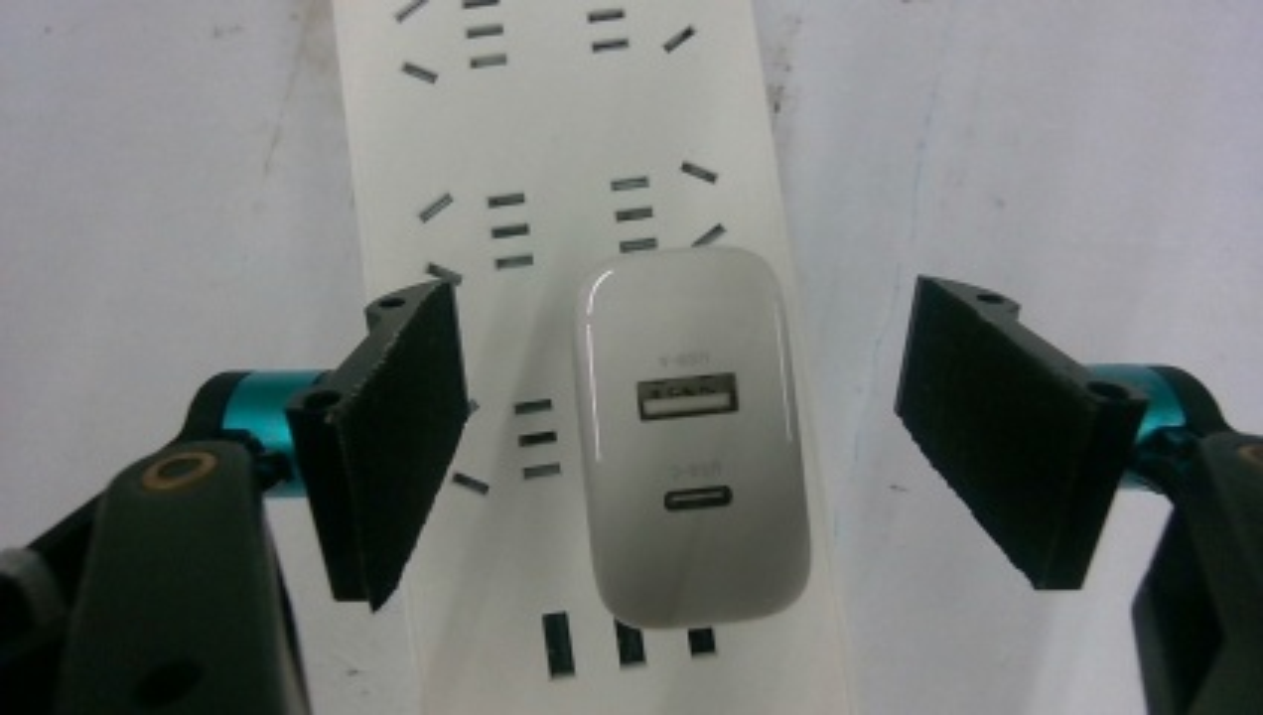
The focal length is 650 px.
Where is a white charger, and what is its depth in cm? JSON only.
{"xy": [680, 341], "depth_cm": 9.9}
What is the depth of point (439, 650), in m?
0.13
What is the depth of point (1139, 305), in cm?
16.3
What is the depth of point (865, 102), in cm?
16.4
